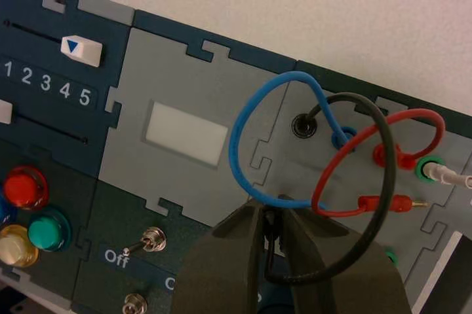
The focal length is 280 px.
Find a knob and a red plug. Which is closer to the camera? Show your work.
Knob: pixel (16, 251), depth ≈ 19.4 cm
Red plug: pixel (402, 205), depth ≈ 14.1 cm
Comparison: 14.1 < 19.4
Closer to the camera: red plug
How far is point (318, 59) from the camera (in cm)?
22.6
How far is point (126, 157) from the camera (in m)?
0.175
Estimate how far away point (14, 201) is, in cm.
18.6
